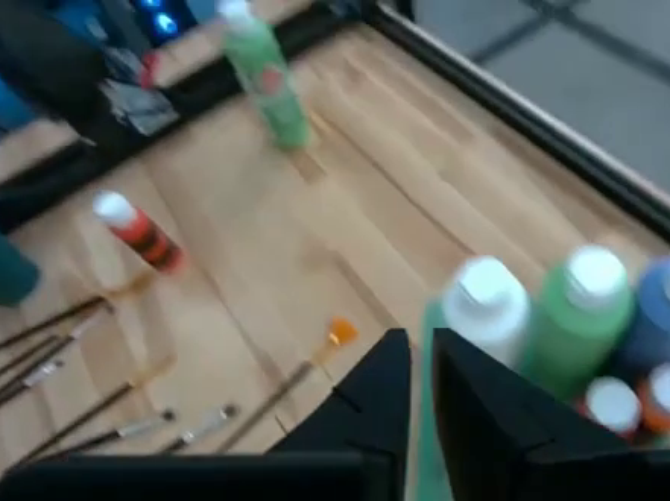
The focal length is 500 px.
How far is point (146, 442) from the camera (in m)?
0.427
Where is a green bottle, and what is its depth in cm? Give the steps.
Pixel: (585, 304)
Edges: (539, 297), (615, 344)
Span in the image = √((615 − 539)² + (344 − 297)²) = 89 px
Physical span ≈ 5.1 cm
Depth = focal length × physical span / span in the image = 500 × 5.1 / 89 = 28.7 cm
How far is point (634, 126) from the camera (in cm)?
158.0
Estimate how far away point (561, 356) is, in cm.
30.0
